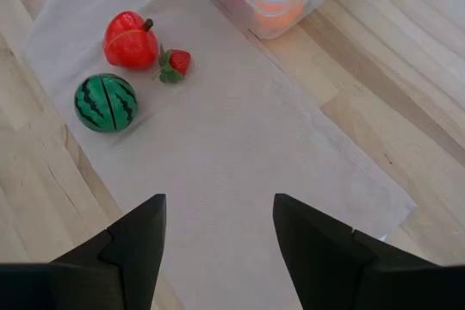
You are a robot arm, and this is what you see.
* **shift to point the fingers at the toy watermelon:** 99 mm left / 13 mm up.
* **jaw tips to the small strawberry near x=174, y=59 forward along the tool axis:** 219 mm.
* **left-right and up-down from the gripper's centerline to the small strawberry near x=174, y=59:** 36 mm left / 48 mm up.
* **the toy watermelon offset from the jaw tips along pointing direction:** 174 mm.
